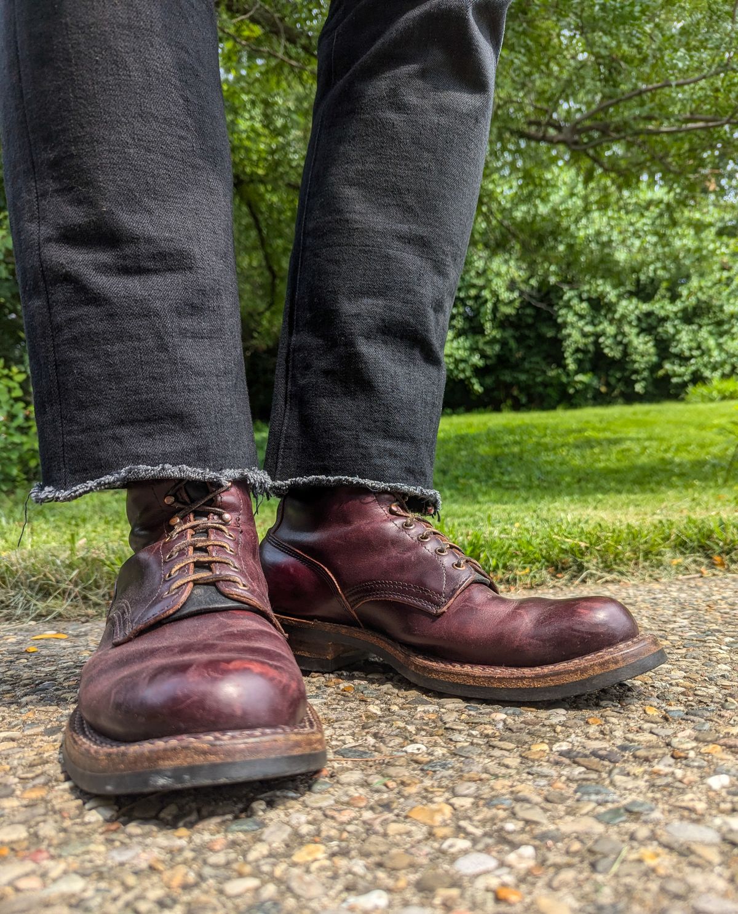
| width (the burgundy leather boot at (431,606)) | 9.7cm |
